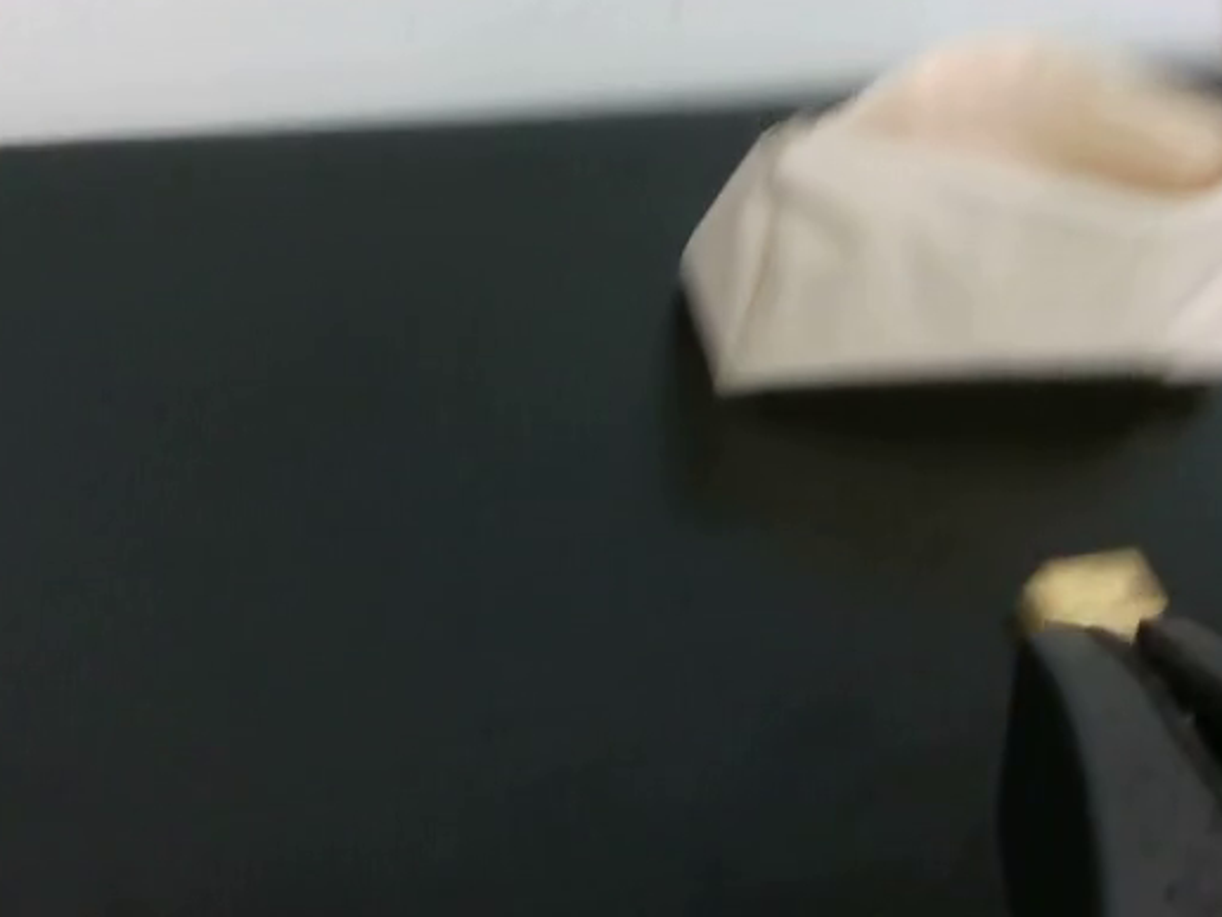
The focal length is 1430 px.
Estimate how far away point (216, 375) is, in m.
0.483
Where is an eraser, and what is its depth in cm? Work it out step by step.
Location: (1092, 593)
Edges: (1021, 594), (1166, 594)
Size in pixels = 1166 − 1021 = 145 px
Real size ≈ 4.7 cm
Distance = focal length × real size / size in pixels = 1430 × 4.7 / 145 = 46.4 cm
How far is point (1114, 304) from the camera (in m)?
0.472
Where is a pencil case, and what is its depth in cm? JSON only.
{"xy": [998, 254], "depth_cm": 45.8}
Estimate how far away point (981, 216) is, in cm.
45.2
